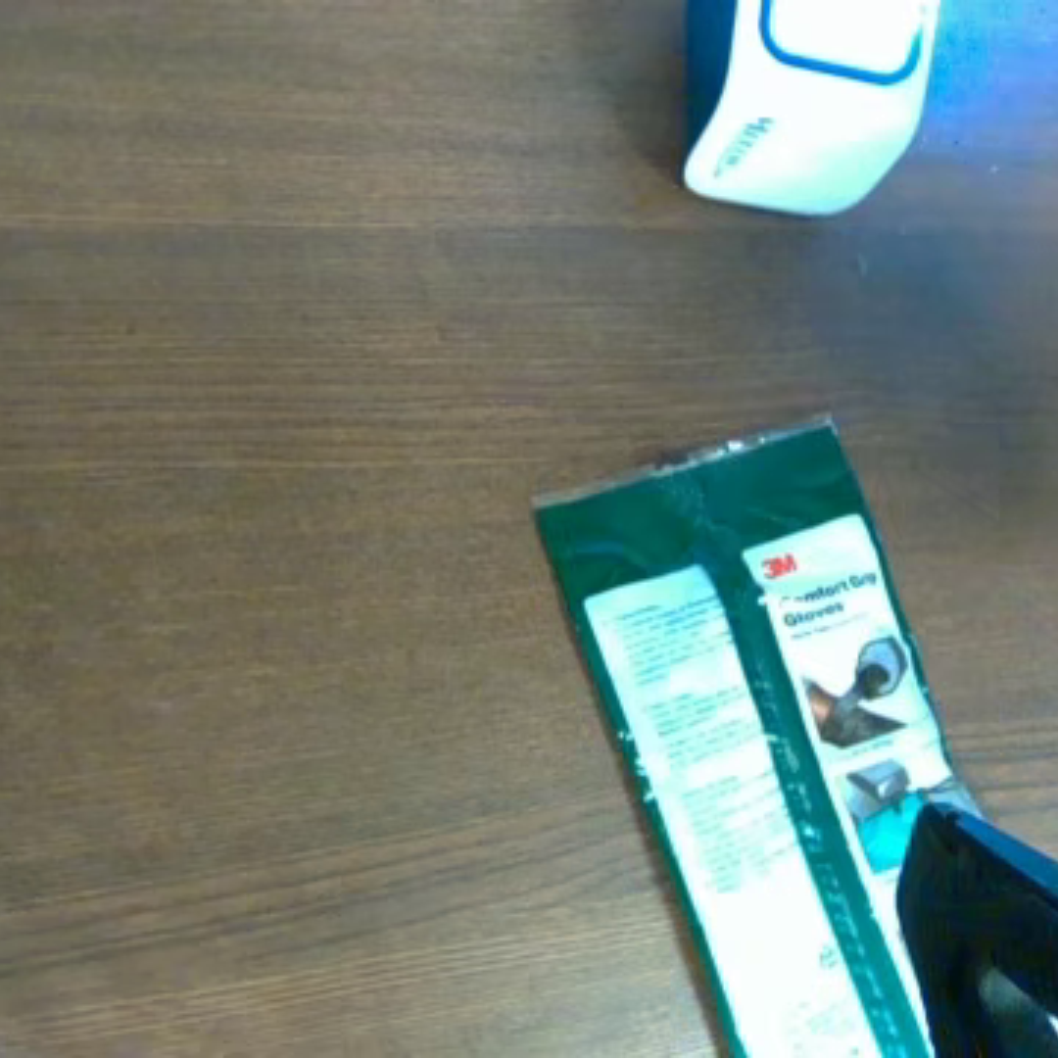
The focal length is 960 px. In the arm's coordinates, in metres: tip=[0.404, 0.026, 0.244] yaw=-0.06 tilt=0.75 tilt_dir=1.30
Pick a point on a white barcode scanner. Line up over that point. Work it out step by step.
White barcode scanner: pixel (809, 69)
Where the gripper would land: (294, 818)
Offset right in the picture ≈ 0.188 m
Offset up in the picture ≈ 0.292 m
Picture right, in the arm's axes = (cos(yaw), sin(yaw)) = (cos(-0.06), sin(-0.06)) = (0.998, -0.060)
Picture up, in the arm's axes = (-sin(yaw), cos(yaw)) = (0.060, 0.998)
Move = offset right × picture right + offset up × picture up = 0.188 × (0.998, -0.060) + 0.292 × (0.060, 0.998) = (0.205, 0.280) m
Goal = tip + move = (0.404, 0.026) + (0.205, 0.280) = (0.609, 0.306) m
Length of the move = √(0.205² + 0.280²) = 0.347 m
Lined up already (within 0.02 m)? 0.347 ≥ 0.02, so no
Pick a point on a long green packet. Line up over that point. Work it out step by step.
Long green packet: pixel (718, 559)
Where the gripper would land: (294, 818)
Offset right in the picture ≈ 0.162 m
Offset up in the picture ≈ 0.100 m
Picture right, in the arm's axes = (cos(yaw), sin(yaw)) = (cos(-0.06), sin(-0.06)) = (0.998, -0.060)
Picture up, in the arm's axes = (-sin(yaw), cos(yaw)) = (0.060, 0.998)
Move = offset right × picture right + offset up × picture up = 0.162 × (0.998, -0.060) + 0.100 × (0.060, 0.998) = (0.168, 0.090) m
Goal = tip + move = (0.404, 0.026) + (0.168, 0.090) = (0.572, 0.116) m
Length of the move = √(0.168² + 0.090²) = 0.191 m
Lined up already (within 0.02 m)? 0.191 ≥ 0.02, so no
